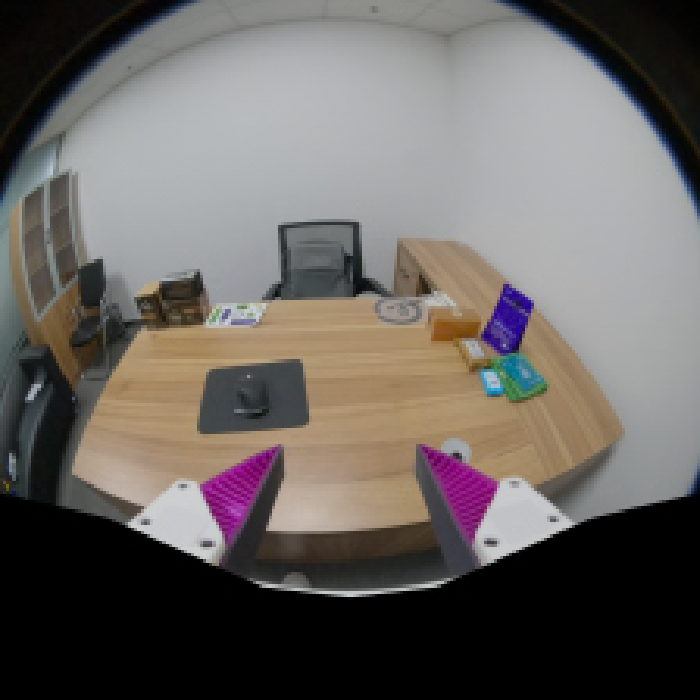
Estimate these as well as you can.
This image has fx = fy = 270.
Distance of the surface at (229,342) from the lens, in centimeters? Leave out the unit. 76.0
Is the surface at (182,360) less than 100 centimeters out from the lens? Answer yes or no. Yes
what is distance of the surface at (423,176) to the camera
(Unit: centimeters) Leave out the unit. 160.8
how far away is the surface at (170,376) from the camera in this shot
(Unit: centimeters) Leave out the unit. 63.3
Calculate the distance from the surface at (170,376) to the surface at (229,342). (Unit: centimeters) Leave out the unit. 21.0
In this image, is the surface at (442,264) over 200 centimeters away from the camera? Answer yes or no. No
